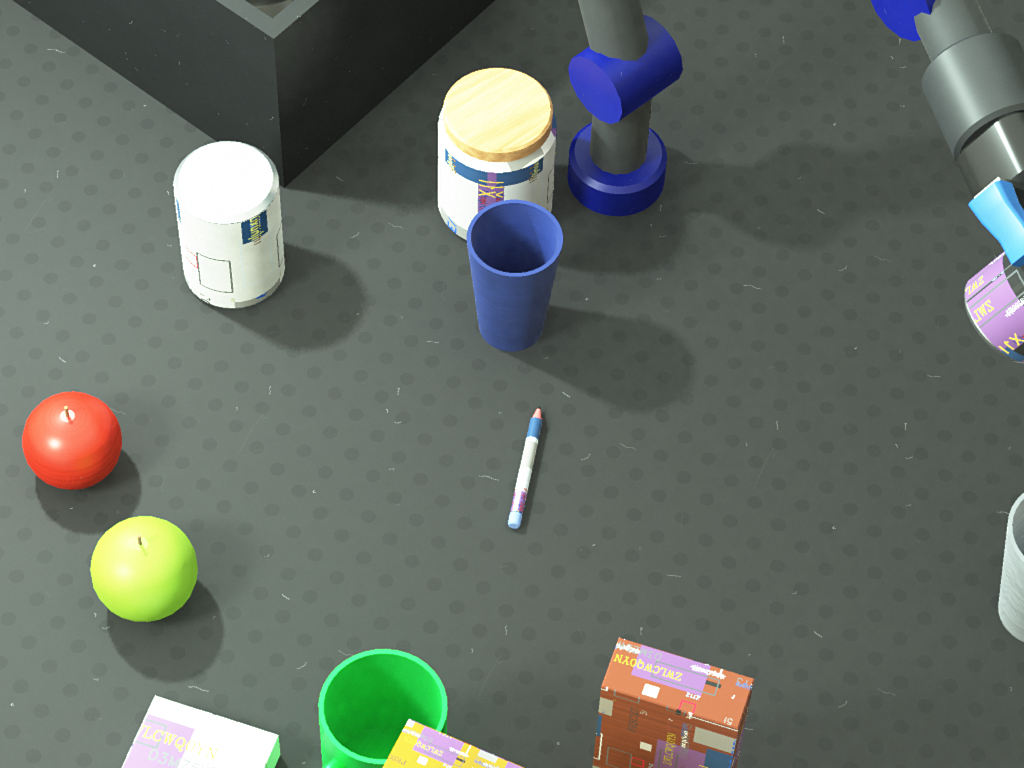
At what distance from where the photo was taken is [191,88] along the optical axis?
6.903ft

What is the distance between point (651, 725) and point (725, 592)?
22.9cm

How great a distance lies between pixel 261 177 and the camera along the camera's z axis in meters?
1.976

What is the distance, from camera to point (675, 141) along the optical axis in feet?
7.038

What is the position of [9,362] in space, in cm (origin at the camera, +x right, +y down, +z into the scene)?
(-36.2, -1.5, 201.6)

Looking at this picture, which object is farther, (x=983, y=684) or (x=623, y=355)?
(x=623, y=355)

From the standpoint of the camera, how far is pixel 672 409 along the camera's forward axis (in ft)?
6.584

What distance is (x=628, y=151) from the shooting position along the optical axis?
6.759 feet

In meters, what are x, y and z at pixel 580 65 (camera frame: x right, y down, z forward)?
(0.049, -0.227, 1.998)

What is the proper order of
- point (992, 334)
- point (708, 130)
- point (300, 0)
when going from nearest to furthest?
point (992, 334) < point (300, 0) < point (708, 130)

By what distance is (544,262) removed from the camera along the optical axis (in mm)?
2004

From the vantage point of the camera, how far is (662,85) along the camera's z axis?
6.592ft

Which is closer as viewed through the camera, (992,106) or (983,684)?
(992,106)

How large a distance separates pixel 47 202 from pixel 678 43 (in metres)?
0.507

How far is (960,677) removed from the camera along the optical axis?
1.891 m

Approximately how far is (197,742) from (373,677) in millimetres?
126

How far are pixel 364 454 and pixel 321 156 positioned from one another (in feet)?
0.890
